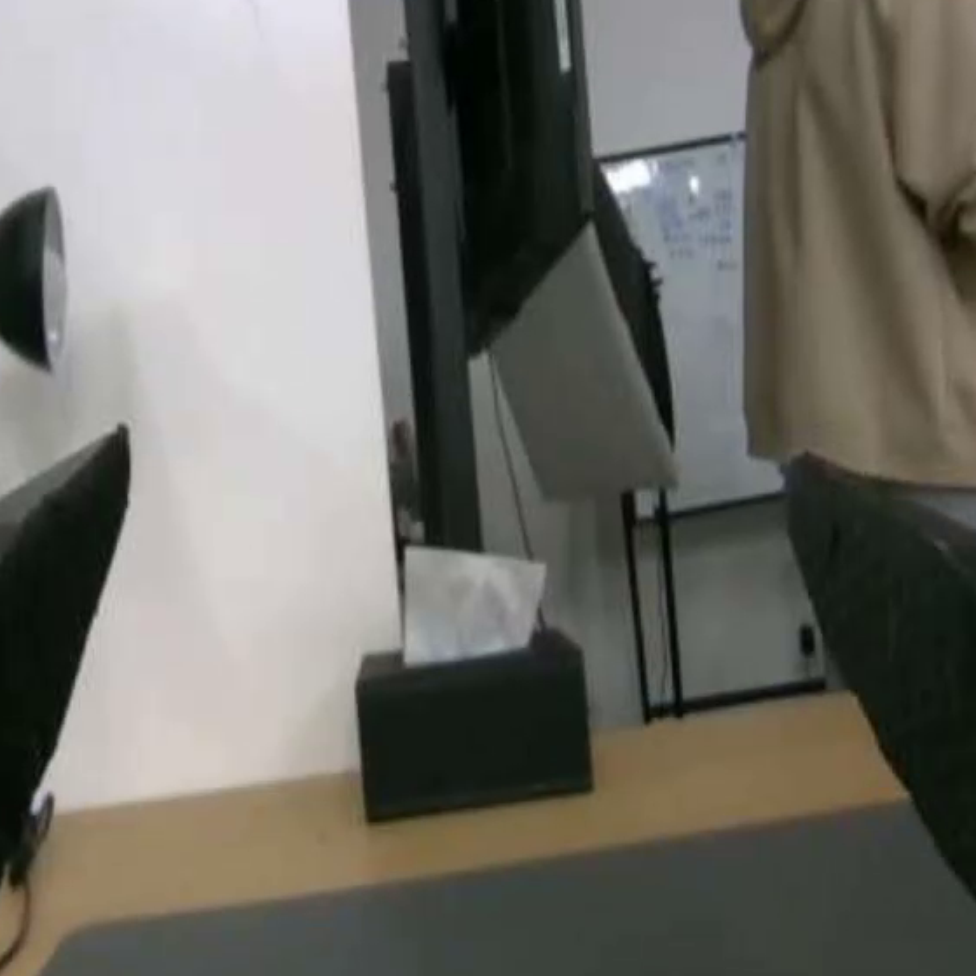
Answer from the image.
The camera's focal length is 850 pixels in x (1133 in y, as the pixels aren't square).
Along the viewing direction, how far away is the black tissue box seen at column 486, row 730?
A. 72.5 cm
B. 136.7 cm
A
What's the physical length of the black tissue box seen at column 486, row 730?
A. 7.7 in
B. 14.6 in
A
